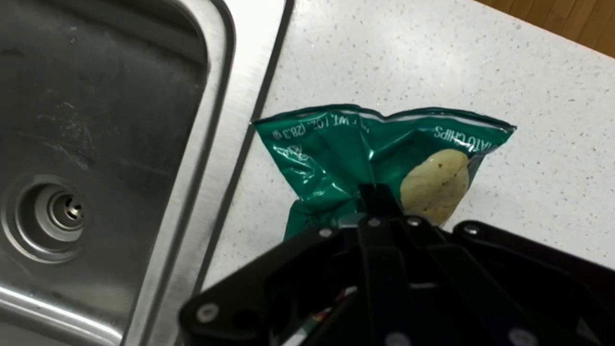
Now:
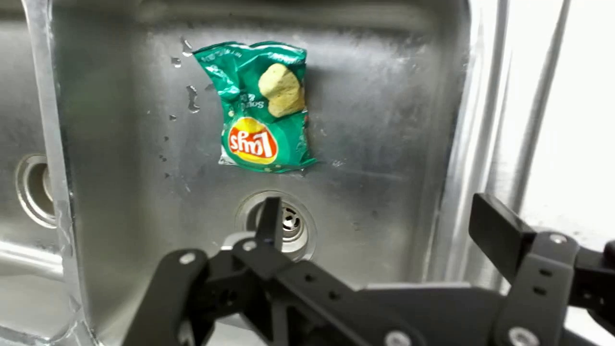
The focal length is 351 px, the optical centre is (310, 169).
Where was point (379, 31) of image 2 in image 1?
[184, 55]
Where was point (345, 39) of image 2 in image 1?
[154, 52]
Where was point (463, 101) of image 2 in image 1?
[191, 131]
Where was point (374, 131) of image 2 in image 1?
[165, 142]
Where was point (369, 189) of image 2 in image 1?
[150, 193]
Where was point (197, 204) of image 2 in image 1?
out of view
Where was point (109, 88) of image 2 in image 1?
out of view
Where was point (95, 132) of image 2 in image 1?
out of view
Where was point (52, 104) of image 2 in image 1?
out of view
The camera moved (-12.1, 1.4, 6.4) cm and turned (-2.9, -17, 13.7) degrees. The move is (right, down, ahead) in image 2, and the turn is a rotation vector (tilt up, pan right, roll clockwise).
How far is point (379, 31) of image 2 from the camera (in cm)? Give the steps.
In image 1: (184, 55)
Lens distortion: small
With the camera's turn undone = (184, 55) rotated by (2.9, 17, -13.7) degrees = (268, 63)
Parallax in x = 268 − 379 = -111 px
Pixels from centre = 268 − 310 = -42 px
Depth = (focal length × move right − pixels from centre × move ahead) ÷ parallax = (351 × (-12.1) − (-42) × 6.4) ÷ (-111) = (-4247.1 − (-268.8)) ÷ (-111) = -3978.3 ÷ (-111) = 35.8 cm
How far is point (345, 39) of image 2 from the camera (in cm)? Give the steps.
In image 1: (154, 52)
Lens distortion: small
With the camera's turn undone = (154, 52) rotated by (2.9, 17, -13.7) degrees = (242, 69)
Parallax in x = 242 − 345 = -103 px
Pixels from centre = 242 − 310 = -68 px
Depth = (focal length × move right − pixels from centre × move ahead) ÷ parallax = (351 × (-12.1) − (-68) × 6.4) ÷ (-103) = (-4247.1 − (-435.2)) ÷ (-103) = -3811.9 ÷ (-103) = 37.0 cm
